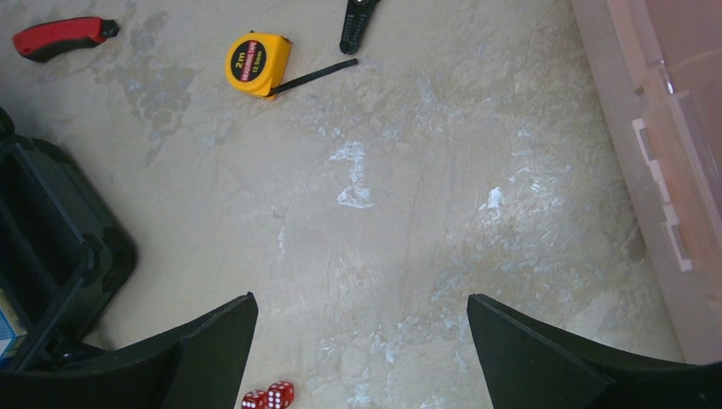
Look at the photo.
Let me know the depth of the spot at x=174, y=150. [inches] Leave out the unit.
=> 15.4
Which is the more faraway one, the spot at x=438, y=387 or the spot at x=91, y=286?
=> spot at x=91, y=286
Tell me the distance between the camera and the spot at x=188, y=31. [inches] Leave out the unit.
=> 15.6
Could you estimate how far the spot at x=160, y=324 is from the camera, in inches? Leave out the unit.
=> 15.1
